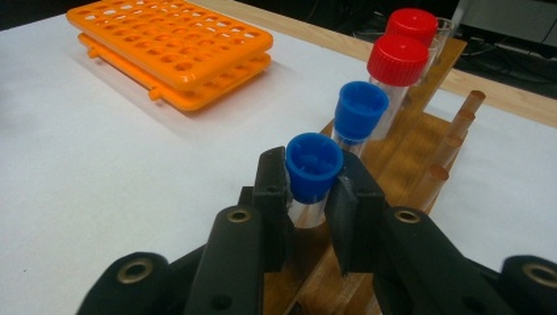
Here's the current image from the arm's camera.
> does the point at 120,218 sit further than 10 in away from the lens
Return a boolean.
false
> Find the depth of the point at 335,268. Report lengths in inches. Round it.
about 7 in
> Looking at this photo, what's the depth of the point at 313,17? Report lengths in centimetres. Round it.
about 152 cm
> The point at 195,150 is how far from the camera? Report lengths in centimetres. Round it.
about 25 cm
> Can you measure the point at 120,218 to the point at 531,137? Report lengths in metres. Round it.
about 0.36 m
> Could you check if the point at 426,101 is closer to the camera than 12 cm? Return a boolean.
false
